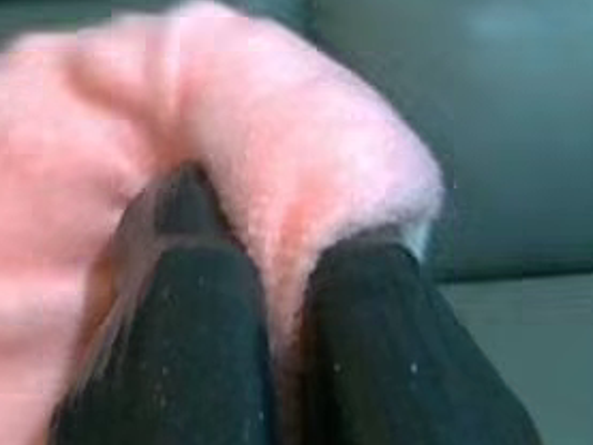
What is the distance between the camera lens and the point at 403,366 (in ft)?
0.217

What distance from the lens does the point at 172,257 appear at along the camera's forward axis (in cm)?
7.3

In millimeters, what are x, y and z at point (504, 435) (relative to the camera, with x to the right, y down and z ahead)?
(14, 15, 65)

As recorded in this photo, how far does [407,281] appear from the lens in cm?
7.4

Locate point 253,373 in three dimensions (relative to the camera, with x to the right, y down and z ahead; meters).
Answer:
(-0.003, 0.011, 0.065)

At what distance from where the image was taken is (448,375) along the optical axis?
0.067 meters

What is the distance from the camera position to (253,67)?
107 millimetres

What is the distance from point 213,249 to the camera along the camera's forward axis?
2.94 inches

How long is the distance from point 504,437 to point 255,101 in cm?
4.7

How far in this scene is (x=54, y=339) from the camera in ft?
0.305

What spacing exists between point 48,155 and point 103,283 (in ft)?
0.073

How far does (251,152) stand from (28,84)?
0.048m

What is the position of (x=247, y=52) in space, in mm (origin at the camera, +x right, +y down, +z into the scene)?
(-6, -22, 111)

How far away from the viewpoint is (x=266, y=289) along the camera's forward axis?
0.076 metres

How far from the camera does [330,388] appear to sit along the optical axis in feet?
0.220
